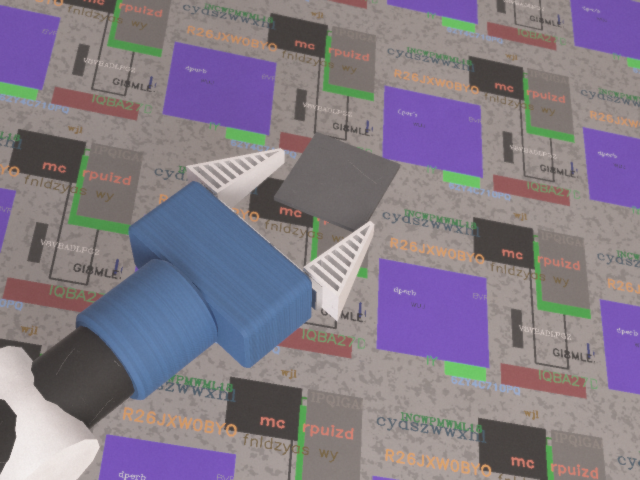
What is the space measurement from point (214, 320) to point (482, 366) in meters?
0.298

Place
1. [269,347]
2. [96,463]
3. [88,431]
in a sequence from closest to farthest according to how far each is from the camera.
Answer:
1. [88,431]
2. [269,347]
3. [96,463]

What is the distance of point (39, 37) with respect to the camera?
3.455 feet

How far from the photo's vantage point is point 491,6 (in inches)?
47.98

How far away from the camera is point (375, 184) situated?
0.824 meters

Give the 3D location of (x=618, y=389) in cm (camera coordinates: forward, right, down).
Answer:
(98.6, 24.3, 12.2)

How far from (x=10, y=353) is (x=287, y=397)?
258 mm

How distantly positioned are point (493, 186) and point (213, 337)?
1.339 ft

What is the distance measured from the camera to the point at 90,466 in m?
0.841

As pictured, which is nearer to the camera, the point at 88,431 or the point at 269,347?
the point at 88,431

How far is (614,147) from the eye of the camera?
1.145 metres

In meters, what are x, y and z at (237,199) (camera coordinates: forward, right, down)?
(0.827, -0.056, -0.028)

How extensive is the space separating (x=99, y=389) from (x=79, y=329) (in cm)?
4.3

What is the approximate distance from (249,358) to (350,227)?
115mm

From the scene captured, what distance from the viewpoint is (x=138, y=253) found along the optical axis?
0.789m

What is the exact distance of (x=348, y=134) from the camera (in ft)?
3.525

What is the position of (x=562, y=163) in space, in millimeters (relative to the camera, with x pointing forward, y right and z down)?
(1117, 224, -71)

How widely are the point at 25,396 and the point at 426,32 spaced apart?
2.047 feet

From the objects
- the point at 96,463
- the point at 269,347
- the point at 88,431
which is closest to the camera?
the point at 88,431

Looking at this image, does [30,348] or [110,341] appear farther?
[30,348]

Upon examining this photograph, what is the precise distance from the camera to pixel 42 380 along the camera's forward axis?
0.706 metres

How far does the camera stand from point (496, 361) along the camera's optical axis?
3.194 ft

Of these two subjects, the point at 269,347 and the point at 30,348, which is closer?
the point at 269,347
